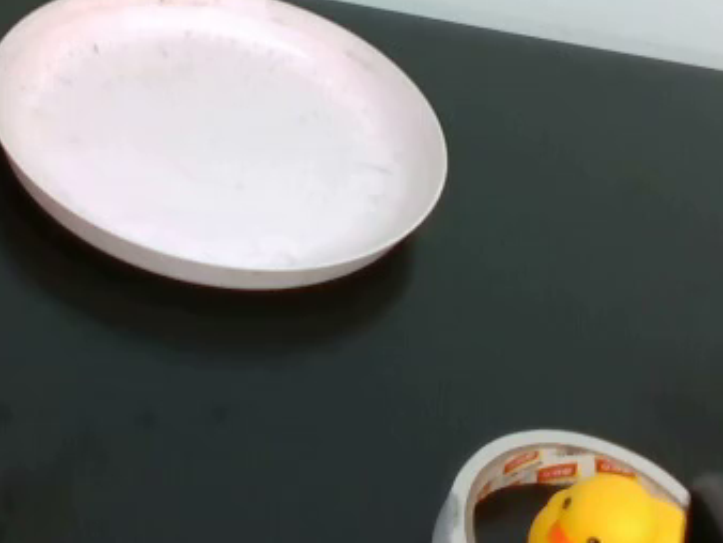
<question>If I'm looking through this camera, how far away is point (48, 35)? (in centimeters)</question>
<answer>54.5 cm, roughly.</answer>
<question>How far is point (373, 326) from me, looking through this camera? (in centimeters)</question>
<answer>That's 50.0 cm.</answer>
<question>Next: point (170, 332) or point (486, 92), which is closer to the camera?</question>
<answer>Pretty sure it's point (170, 332).</answer>
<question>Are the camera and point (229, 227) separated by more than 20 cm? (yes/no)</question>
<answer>yes</answer>
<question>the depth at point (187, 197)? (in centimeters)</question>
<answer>Point (187, 197) sits about 51.6 cm away.</answer>
